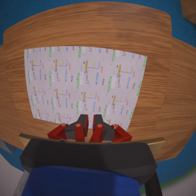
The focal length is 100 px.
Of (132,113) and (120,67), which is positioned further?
(132,113)

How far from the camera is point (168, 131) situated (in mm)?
273

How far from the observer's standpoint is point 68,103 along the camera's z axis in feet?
0.794

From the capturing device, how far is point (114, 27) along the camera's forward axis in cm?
16.3

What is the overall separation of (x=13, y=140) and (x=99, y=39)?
616 mm

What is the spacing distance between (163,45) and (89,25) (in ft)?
0.546

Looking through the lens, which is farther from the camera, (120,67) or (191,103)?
(191,103)

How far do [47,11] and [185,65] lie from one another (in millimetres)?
366

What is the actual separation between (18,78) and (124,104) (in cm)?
29.9

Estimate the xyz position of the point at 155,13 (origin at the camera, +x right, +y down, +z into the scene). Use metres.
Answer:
(0.126, -0.187, 0.137)

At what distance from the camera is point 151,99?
22.5 cm

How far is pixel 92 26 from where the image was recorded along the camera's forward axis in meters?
0.165

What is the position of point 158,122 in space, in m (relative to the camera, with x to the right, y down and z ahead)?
(0.183, 0.072, 0.255)

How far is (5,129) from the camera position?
13.19 inches

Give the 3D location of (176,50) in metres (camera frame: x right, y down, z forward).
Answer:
(0.189, -0.115, 0.168)

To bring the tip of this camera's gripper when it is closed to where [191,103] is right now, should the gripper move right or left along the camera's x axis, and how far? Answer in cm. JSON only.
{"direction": "right", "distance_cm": 31.8}

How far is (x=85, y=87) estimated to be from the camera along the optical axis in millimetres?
222

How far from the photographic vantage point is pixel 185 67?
18.2 cm

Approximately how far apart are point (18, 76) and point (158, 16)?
0.390m

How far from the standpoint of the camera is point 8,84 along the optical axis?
0.228 m

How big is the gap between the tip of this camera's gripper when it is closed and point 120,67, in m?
0.133

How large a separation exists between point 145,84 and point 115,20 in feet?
0.507

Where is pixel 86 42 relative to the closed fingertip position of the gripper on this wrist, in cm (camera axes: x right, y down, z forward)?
(-1.5, -13.9, 6.2)

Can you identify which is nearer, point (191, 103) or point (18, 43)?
point (18, 43)
